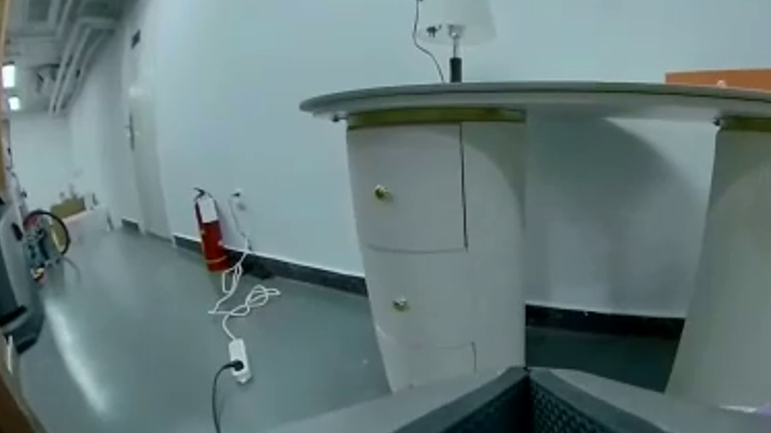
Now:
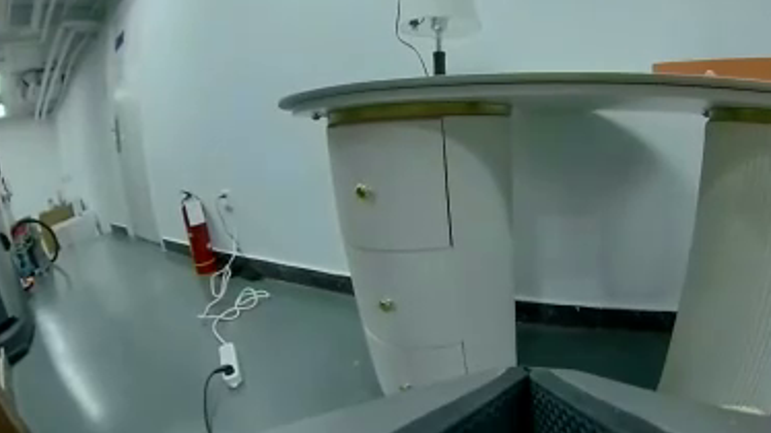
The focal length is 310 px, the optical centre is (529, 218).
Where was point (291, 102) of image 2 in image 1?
[312, 104]
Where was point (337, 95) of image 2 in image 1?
[357, 99]
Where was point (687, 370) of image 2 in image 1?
[694, 375]
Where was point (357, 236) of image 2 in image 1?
[373, 236]
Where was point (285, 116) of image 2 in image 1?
[305, 118]
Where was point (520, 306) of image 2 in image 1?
[530, 309]
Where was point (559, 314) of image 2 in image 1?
[568, 318]
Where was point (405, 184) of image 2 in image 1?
[422, 187]
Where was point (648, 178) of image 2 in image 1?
[659, 185]
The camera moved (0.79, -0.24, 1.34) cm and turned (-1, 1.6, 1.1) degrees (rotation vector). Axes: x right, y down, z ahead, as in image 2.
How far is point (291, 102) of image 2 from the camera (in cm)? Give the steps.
Same point in image 1: (312, 104)
Lens distortion: too large to triangulate
Estimated depth ≈ 41.6 cm
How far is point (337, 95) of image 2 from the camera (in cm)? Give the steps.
Same point in image 1: (357, 99)
Lens distortion: too large to triangulate
Estimated depth ≈ 39.8 cm
